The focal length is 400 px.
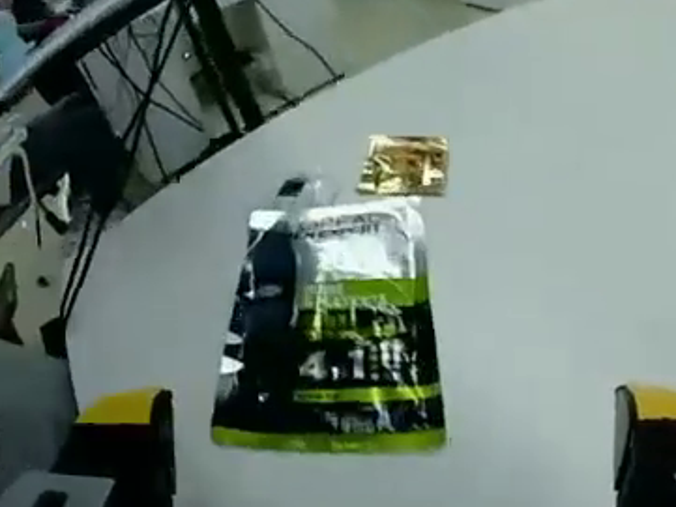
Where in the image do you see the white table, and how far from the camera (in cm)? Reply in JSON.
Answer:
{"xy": [671, 154], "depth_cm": 22.3}

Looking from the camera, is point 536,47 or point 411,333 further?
point 536,47

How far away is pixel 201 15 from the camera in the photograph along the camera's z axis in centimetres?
49.1

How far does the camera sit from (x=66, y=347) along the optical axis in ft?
0.822

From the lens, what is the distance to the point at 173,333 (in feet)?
0.773

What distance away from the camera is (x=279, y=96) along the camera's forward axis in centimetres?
187.4

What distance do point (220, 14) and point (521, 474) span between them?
0.642 m

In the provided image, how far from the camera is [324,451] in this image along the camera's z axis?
17.0 cm

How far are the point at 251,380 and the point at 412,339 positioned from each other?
88 millimetres

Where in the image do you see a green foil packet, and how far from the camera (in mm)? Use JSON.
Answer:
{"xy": [334, 332], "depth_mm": 209}

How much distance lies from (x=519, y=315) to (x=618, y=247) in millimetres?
80

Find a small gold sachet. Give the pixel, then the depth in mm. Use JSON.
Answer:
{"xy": [403, 163], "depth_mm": 284}

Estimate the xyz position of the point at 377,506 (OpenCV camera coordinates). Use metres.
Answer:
(0.013, 0.112, 0.149)

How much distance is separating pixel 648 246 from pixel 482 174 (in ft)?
0.410

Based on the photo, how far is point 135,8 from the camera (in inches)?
11.55

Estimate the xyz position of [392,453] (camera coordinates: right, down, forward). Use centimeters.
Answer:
(2.2, 9.2, 16.3)

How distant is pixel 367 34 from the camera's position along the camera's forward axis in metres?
2.382

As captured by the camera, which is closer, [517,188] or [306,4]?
[517,188]

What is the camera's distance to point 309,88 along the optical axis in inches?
76.84
